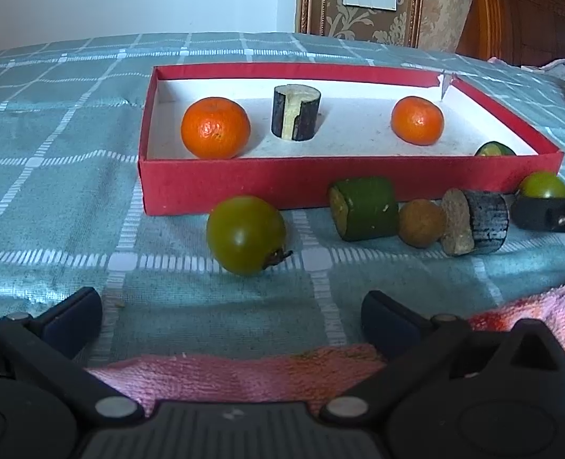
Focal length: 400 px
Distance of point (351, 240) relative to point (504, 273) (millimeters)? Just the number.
90
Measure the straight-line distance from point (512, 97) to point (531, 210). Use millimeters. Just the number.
434
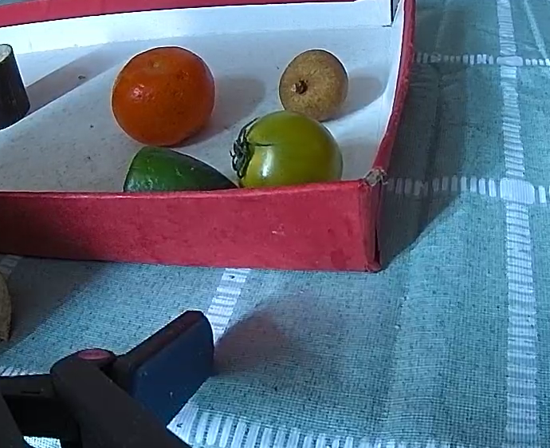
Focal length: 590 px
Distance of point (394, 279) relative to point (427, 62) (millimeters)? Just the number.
146
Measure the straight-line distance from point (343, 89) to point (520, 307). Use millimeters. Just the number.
118
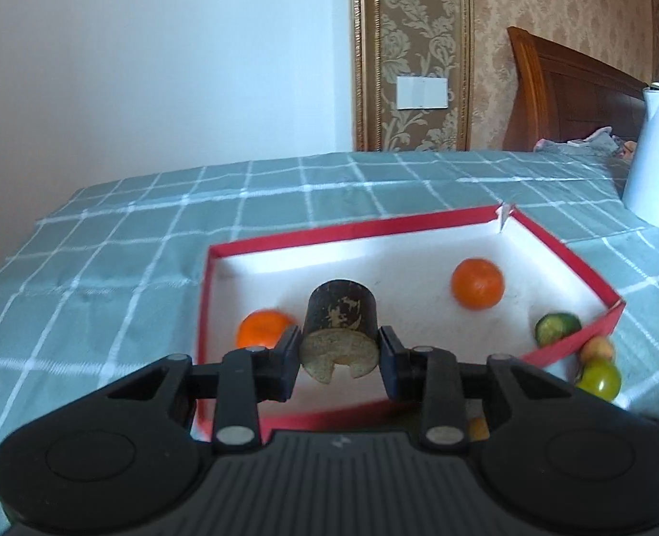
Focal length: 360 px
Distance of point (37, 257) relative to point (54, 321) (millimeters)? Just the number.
177
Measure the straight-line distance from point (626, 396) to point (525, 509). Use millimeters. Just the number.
234
